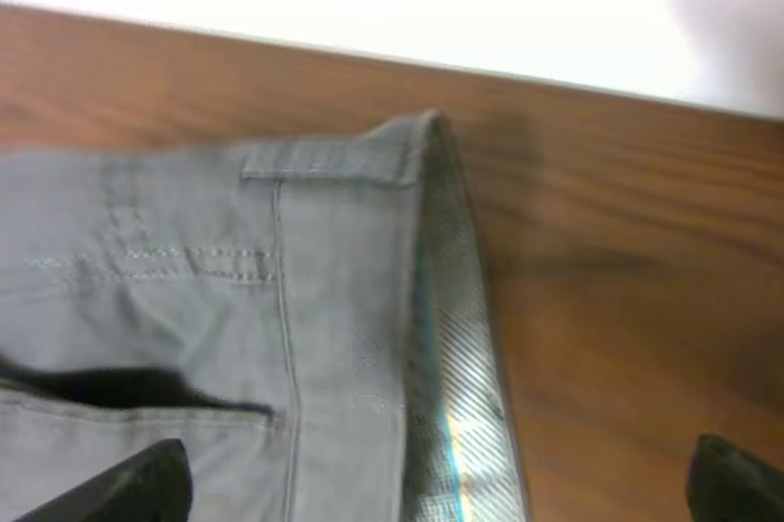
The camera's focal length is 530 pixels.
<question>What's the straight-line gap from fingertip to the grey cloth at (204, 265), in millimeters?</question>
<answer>About 100 mm</answer>
